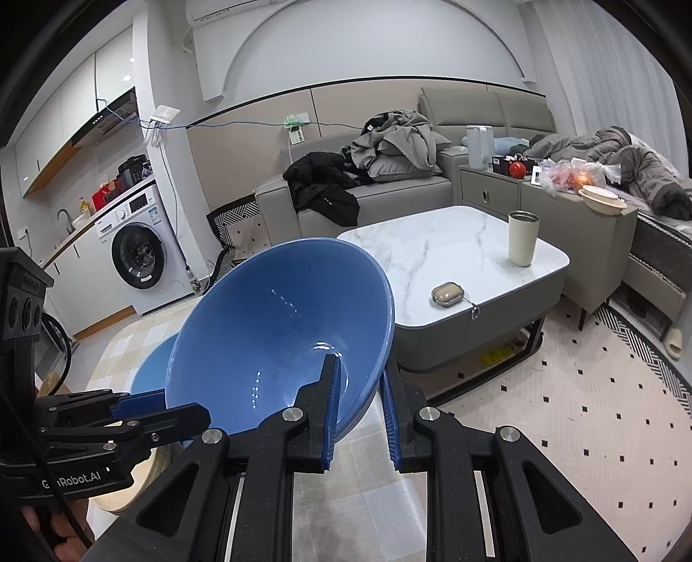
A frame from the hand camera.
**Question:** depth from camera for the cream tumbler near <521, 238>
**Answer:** It's roughly 63.5 cm from the lens.

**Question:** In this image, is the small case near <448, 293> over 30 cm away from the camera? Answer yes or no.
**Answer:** yes

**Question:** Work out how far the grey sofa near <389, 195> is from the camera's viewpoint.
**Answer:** Roughly 164.1 cm from the viewpoint.

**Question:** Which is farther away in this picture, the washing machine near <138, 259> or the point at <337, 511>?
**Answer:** The washing machine near <138, 259>, by depth.

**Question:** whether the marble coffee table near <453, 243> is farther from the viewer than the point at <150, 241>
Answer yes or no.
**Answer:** no

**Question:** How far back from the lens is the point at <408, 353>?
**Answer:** Approximately 64.0 cm.

